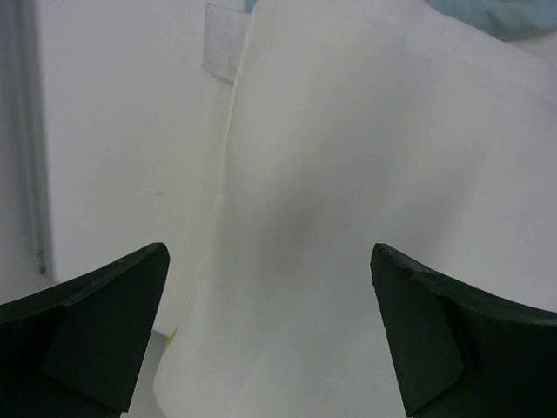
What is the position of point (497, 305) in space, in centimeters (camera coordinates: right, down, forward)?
(5.0, 2.1, 7.8)

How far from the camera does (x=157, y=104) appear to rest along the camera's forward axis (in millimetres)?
344

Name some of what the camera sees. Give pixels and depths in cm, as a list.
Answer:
- pillow [348, 219]: 31.6 cm

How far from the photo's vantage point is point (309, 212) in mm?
320

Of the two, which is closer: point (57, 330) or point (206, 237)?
point (57, 330)

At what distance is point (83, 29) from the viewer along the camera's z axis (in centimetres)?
33.9

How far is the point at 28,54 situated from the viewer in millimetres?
368

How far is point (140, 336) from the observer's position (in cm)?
12.3

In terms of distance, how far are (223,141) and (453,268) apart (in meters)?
0.250

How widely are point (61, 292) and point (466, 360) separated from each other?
0.102 metres

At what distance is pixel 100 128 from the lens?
1.256 feet

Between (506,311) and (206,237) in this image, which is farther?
(206,237)

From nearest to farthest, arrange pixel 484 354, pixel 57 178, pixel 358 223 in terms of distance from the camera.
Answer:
pixel 484 354 → pixel 358 223 → pixel 57 178

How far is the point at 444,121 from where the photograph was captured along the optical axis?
0.268 meters

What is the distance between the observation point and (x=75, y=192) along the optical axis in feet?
1.438

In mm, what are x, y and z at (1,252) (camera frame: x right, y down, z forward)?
(-368, 50, 442)

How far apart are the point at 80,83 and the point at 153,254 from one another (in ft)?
1.071

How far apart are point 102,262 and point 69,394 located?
443 millimetres
